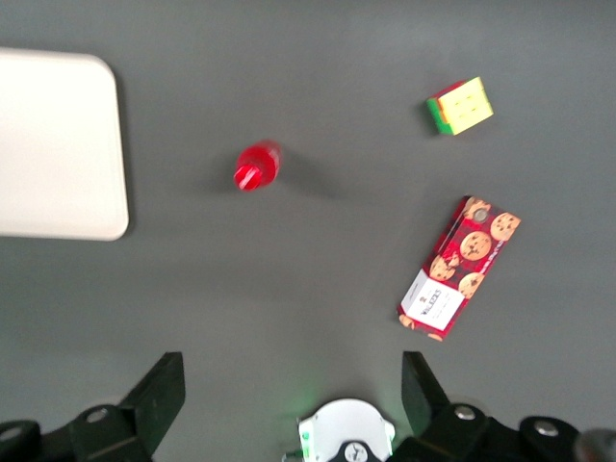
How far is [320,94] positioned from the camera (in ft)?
1.772

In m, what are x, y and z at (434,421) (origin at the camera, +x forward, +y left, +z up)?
(0.094, -0.031, -0.049)

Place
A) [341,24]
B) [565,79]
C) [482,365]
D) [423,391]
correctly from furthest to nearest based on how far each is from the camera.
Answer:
[482,365], [565,79], [341,24], [423,391]

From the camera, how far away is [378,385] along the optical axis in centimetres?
70.7

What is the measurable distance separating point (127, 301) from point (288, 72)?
18.12 inches

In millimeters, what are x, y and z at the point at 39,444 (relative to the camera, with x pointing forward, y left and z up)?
(94, 69, -54)

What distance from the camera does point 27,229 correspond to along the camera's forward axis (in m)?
0.586

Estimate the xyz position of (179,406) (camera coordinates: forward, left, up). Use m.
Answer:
(0.135, 0.049, -0.064)

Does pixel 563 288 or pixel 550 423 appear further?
pixel 563 288

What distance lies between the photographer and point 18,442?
0.288 ft

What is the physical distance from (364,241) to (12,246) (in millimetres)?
571

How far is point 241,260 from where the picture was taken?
616 millimetres

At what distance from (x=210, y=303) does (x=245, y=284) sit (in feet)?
0.239

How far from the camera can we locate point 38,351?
65.8 centimetres

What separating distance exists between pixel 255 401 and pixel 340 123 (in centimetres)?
53.5

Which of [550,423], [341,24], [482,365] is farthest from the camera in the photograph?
[482,365]

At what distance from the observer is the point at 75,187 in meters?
0.567

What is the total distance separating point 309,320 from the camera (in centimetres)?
65.7

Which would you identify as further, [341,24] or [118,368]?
[118,368]

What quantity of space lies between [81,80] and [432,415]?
2.007 ft

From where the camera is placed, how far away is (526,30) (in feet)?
1.717

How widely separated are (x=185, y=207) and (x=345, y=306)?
31.6 centimetres

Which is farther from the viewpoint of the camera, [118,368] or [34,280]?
[118,368]
